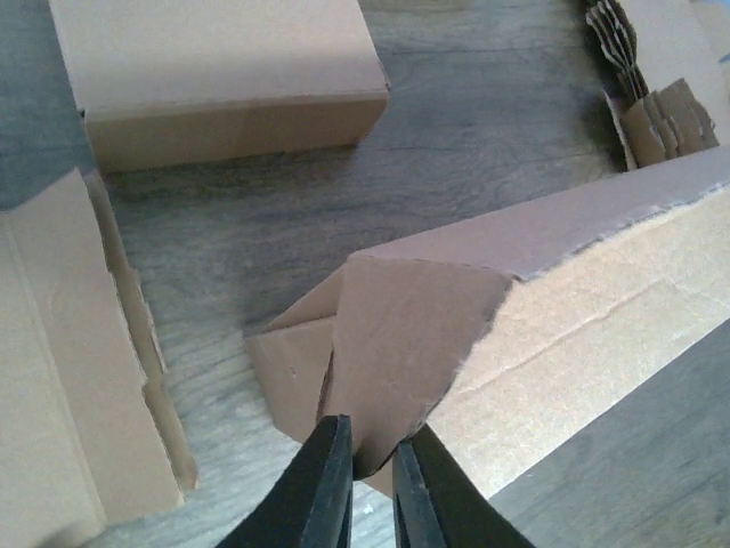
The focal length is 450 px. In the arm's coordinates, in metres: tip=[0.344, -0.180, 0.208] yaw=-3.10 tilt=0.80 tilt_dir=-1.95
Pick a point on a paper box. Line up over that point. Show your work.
Paper box: pixel (447, 333)
Going straight down, the gripper lands at: (372, 440)
Error right in the picture ≈ 0.003 m
Error up in the picture ≈ 0.019 m
Picture right, in the arm's axes = (cos(yaw), sin(yaw)) = (cos(-3.10), sin(-3.10)) = (-0.999, -0.042)
Picture up, in the arm's axes = (-sin(yaw), cos(yaw)) = (0.042, -0.999)
Move = error right × picture right + error up × picture up = 0.003 × (-0.999, -0.042) + 0.019 × (0.042, -0.999) = (-0.002, -0.019) m
Target = tip + move = (0.344, -0.180) + (-0.002, -0.019) = (0.342, -0.199) m
Length of the move = √((-0.002)² + (-0.019)²) = 0.019 m
Lined up before the move (within 0.02 m)? 0.019 < 0.02, so yes
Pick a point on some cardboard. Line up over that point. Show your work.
Cardboard: pixel (95, 456)
Going straight down, the gripper lands at: (372, 440)
Error right in the picture ≈ -0.077 m
Error up in the picture ≈ -0.017 m
Picture right, in the arm's axes = (cos(yaw), sin(yaw)) = (cos(-3.10), sin(-3.10)) = (-0.999, -0.042)
Picture up, in the arm's axes = (-sin(yaw), cos(yaw)) = (0.042, -0.999)
Move = error right × picture right + error up × picture up = -0.077 × (-0.999, -0.042) + (-0.017) × (0.042, -0.999) = (0.076, 0.020) m
Target = tip + move = (0.344, -0.180) + (0.076, 0.020) = (0.420, -0.160) m
Length of the move = √(0.076² + 0.020²) = 0.079 m
Lined up before the move (within 0.02 m)? 0.079 ≥ 0.02, so no
